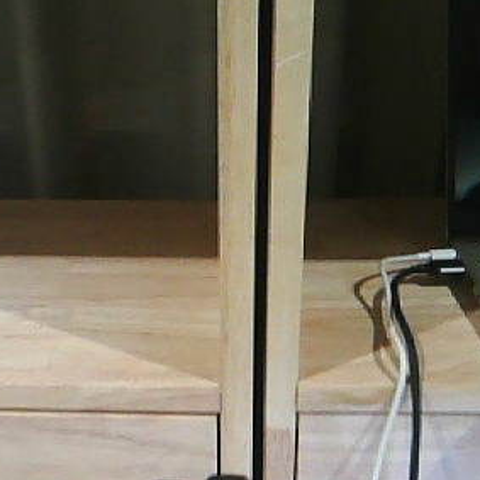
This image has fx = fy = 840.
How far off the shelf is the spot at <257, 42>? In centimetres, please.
around 17.6 centimetres

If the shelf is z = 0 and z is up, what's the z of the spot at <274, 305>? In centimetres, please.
around 4.6 centimetres

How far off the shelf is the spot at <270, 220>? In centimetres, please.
around 9.3 centimetres

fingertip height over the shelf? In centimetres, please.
around 15.5 centimetres

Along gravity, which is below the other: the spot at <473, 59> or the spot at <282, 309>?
the spot at <282, 309>

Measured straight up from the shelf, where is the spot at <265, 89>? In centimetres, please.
around 15.4 centimetres

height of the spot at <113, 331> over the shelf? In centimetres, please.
around 0.0 centimetres

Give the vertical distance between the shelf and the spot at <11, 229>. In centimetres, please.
around 0.0 centimetres

